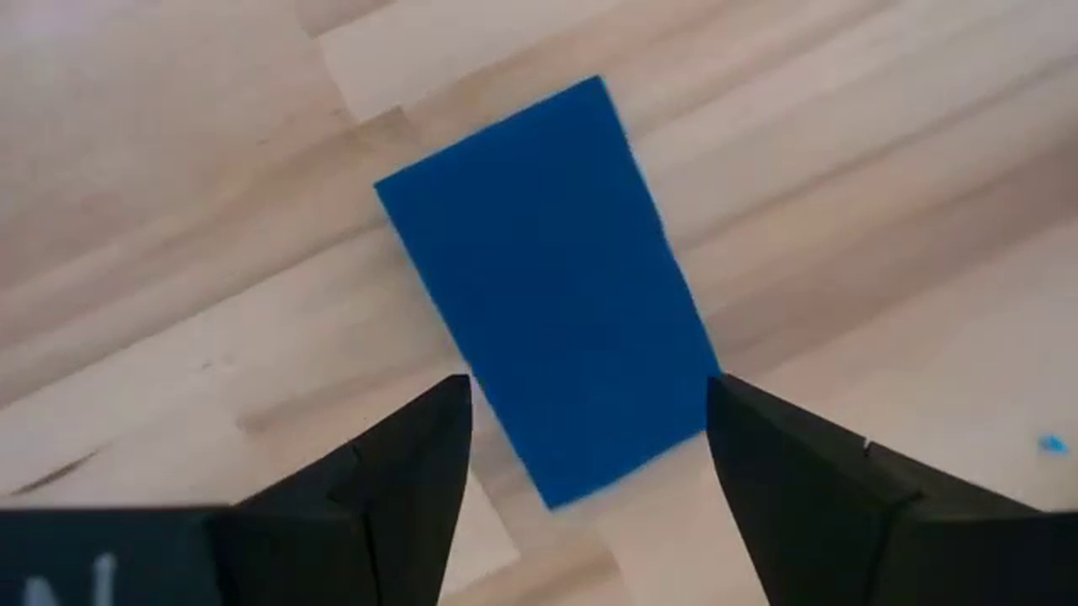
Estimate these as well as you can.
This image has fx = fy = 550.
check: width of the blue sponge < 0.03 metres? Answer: Nope.
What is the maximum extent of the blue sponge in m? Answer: 0.104 metres.
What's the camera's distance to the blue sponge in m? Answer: 0.141 metres.
